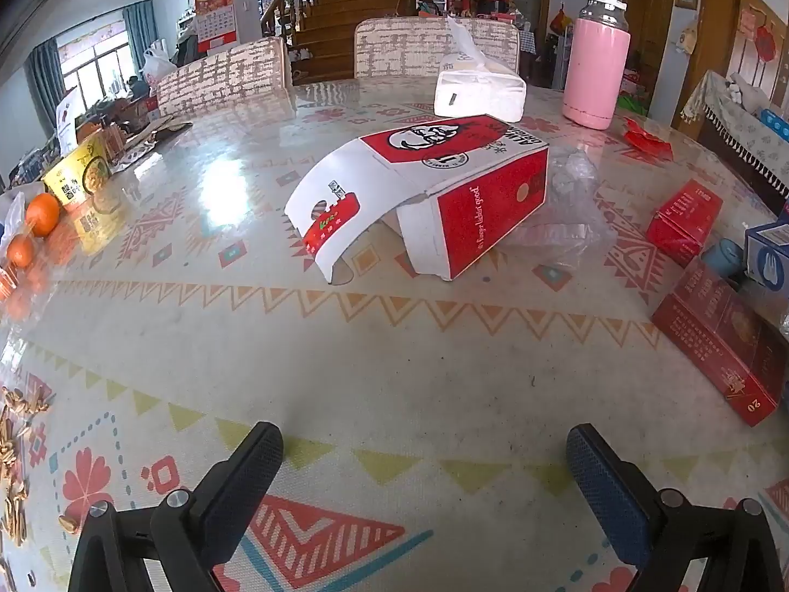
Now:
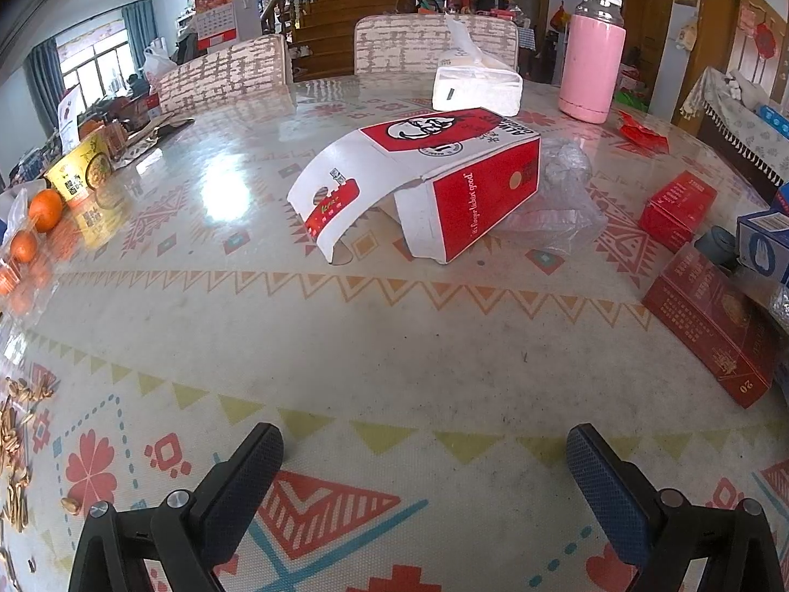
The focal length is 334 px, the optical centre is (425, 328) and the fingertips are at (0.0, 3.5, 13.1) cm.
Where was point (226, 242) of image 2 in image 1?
[222, 254]
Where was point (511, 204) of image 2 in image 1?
[518, 217]
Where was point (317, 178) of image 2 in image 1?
[316, 190]
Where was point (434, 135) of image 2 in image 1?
[438, 145]
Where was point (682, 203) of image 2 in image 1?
[690, 214]
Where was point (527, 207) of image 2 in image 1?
[534, 220]
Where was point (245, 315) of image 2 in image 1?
[242, 332]
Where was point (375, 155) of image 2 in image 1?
[376, 166]
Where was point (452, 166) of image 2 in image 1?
[458, 179]
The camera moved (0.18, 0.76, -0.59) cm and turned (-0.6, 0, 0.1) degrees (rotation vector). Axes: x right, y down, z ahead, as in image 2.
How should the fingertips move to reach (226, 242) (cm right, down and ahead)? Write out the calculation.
In image 1: (222, 254)
Lens distortion: too large to triangulate
Depth by eye ≈ 18.2 cm
Right of the camera ≈ -12.8 cm
Down from the camera ≈ -5.5 cm
From the fingertips = (right, down, depth) - fingertips = (-12.8, -5.5, 18.2) - (0.0, 3.5, 13.1) = (-12.8, -9.0, 5.1) cm
Would closing now pinch that exact spot? no
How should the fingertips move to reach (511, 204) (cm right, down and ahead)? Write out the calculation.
In image 1: (518, 217)
Lens distortion: small
Corrected for the turn = (518, 217) rotated by (0.6, 0, -0.1) degrees = (518, 213)
Parallax in y = 213 - 204 = 9 px, too small to triangulate
Depth by eye ≈ 16.6 cm
Right of the camera ≈ 4.6 cm
Down from the camera ≈ -6.7 cm
From the fingertips = (right, down, depth) - fingertips = (4.6, -6.7, 16.6) - (0.0, 3.5, 13.1) = (4.6, -10.2, 3.5) cm
Would closing now pinch that exact spot? no
